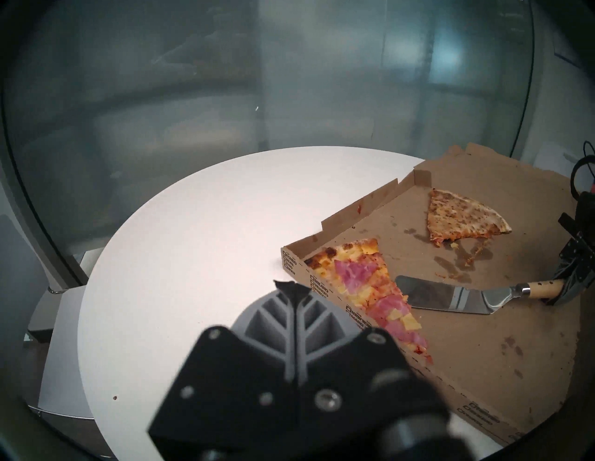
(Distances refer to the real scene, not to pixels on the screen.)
- Between the spot at pixel (249, 131) and the spot at pixel (308, 400), how far is it? A rough figure will do. Say it as you would aloud.
- thirty-three inches
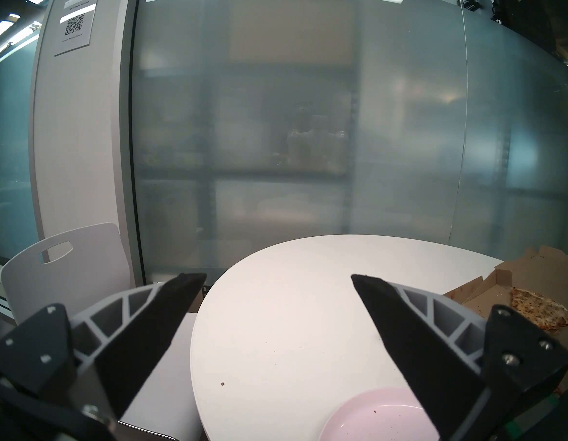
- Between the spot at pixel (280, 350) and the spot at pixel (258, 270), how far is it? A rough figure will do. Say it as you would aloud.
- eleven inches
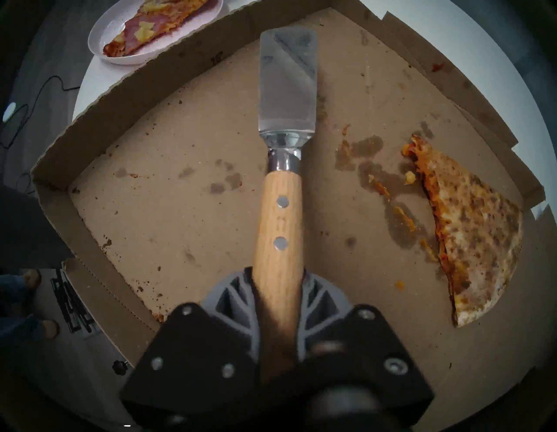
- Between the spot at pixel (360, 337) and the spot at pixel (469, 252), how far is it? A rough figure will do. Say it as you would aloud.
- eight inches
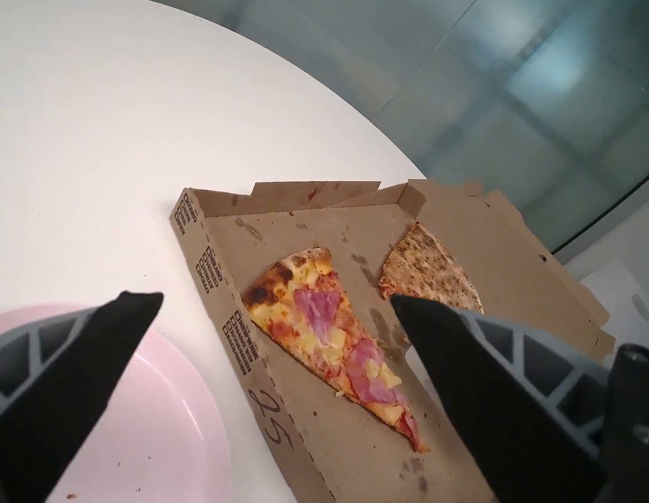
- Between the spot at pixel (207, 77) and the spot at pixel (643, 131), how far is it? A rough figure will do. Say it as you would aloud.
- sixty-four inches
